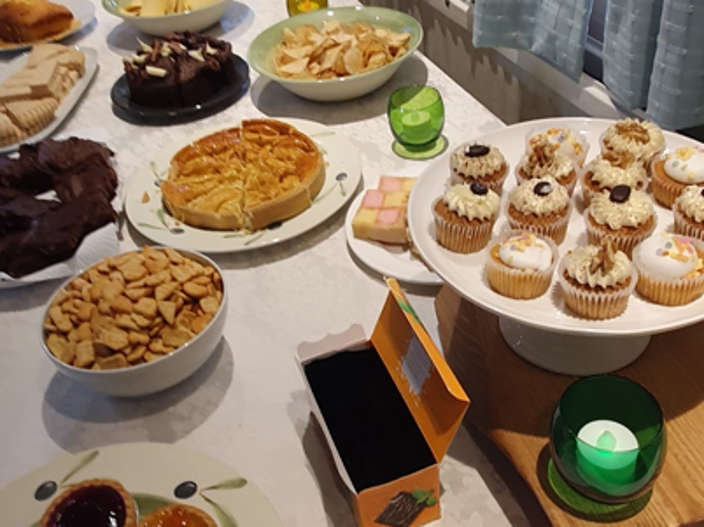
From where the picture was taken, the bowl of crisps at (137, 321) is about 82.9 cm away.
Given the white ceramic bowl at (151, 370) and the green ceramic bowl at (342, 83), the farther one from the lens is the green ceramic bowl.
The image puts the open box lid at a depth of 72.7 cm.
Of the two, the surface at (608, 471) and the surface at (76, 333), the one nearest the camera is the surface at (608, 471).
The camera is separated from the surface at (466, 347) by 83.0 cm.
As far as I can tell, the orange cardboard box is 74.7 cm from the camera.
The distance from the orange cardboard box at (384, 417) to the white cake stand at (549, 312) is 15.5 cm.
